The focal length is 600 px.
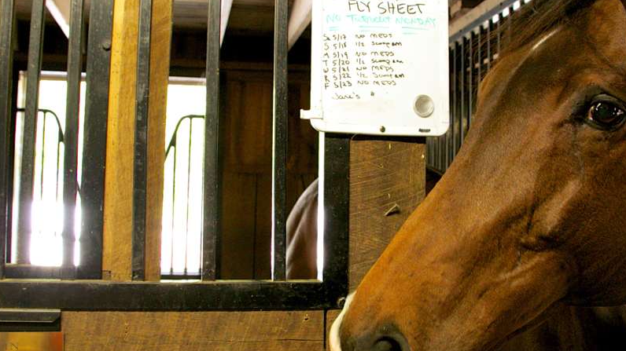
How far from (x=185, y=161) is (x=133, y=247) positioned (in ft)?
16.3

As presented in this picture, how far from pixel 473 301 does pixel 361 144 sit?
0.39 m

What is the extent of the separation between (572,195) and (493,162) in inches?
4.5

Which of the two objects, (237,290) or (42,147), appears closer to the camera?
(237,290)

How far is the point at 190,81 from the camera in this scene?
215 inches

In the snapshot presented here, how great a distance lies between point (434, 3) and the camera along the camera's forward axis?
1115 mm

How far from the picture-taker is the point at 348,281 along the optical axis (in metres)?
1.06

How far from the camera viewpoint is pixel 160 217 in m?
1.08

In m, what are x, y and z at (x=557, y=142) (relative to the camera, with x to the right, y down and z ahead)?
(0.34, -0.05, 0.83)

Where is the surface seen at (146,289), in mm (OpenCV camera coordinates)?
(-276, 190, 1006)

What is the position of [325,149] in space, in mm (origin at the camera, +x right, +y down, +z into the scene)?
(22, -46, 1075)

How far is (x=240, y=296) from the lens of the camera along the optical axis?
40.5 inches

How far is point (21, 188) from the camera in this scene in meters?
1.04

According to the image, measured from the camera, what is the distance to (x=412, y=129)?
3.55ft

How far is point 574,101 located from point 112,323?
2.60 ft

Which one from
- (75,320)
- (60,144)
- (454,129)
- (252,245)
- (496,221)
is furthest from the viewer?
(252,245)

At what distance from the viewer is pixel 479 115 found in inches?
36.0

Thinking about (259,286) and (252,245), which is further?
(252,245)

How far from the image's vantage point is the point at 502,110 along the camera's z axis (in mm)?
876

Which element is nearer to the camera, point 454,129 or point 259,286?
point 259,286

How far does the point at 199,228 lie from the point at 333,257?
209 inches

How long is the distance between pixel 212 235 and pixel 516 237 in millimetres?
520

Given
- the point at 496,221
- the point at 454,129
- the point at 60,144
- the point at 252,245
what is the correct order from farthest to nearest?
the point at 252,245 > the point at 60,144 > the point at 454,129 > the point at 496,221
